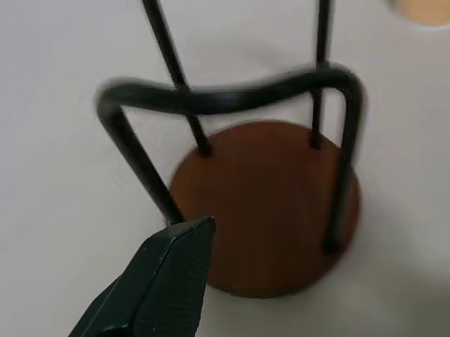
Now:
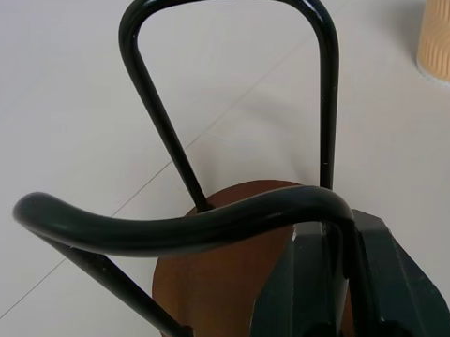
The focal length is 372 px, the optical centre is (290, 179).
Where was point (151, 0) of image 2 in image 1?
out of view
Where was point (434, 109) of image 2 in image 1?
[410, 51]
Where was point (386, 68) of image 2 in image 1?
[366, 14]
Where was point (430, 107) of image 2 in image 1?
[406, 49]
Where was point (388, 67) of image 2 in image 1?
[368, 14]
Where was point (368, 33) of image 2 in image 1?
out of view
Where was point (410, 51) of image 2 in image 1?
out of view
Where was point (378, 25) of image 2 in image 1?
out of view
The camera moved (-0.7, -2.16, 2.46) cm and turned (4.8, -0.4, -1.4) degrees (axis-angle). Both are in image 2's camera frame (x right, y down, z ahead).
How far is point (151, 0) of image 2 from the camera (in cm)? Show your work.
In image 1: out of view, so can't triangulate
Depth by eye: about 10.0 cm
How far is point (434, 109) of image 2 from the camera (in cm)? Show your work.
In image 1: (410, 51)
Lens distortion: small
Corrected for the turn = (410, 51) rotated by (-4.8, 0.4, 1.4) degrees = (413, 88)
Disparity in x = 413 - 434 = -21 px
Pixels from centre = 413 - 290 = 123 px
Depth = (focal length * move right - pixels from centre * move ahead) / disparity = (372 * (-0.7) - 123 * 2.46) / (-21) = (-260.4 - 302.58) / (-21) = -562.98 / (-21) = 26.8 cm
